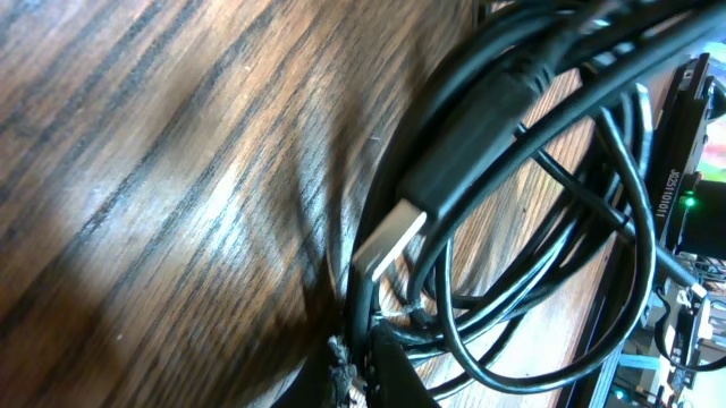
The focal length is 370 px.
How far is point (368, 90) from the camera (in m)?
0.090
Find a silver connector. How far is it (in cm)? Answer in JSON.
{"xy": [399, 227], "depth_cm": 8.1}
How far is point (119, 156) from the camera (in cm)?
5.8
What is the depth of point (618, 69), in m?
0.077
